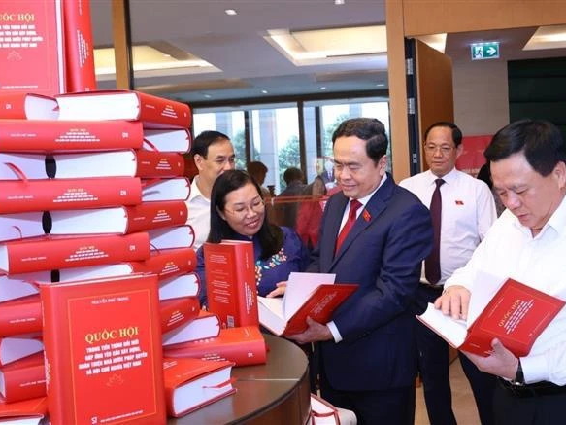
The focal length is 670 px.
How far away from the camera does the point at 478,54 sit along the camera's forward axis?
5547mm

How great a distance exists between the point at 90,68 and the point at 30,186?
1.16 ft

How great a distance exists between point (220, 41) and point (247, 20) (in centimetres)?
80

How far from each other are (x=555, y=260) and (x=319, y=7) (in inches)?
178

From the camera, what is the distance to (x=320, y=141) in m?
9.37

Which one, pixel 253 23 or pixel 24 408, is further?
pixel 253 23

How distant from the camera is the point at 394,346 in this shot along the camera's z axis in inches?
91.5

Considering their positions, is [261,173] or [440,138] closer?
[440,138]

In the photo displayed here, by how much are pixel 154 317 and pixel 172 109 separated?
0.52 meters

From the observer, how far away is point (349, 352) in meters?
2.33

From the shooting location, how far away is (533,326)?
1.60 metres

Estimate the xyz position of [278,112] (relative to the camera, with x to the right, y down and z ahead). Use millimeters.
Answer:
(-69, -1429, 9578)

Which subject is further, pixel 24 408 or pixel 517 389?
pixel 517 389

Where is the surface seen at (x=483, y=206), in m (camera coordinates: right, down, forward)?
(1.16, -0.03, 3.88)

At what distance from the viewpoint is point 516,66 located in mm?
7914

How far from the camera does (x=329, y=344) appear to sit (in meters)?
2.39

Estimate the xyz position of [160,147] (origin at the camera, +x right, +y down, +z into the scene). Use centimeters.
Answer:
(-27, -14, 149)

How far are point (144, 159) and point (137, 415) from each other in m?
0.52

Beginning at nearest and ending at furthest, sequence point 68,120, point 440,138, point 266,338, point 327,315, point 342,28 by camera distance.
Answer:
point 68,120 < point 266,338 < point 327,315 < point 440,138 < point 342,28

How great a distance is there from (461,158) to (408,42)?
10.1 feet

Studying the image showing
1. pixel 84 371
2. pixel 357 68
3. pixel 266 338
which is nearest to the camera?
pixel 84 371

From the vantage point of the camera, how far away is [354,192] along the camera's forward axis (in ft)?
7.75

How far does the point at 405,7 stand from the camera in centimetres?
473
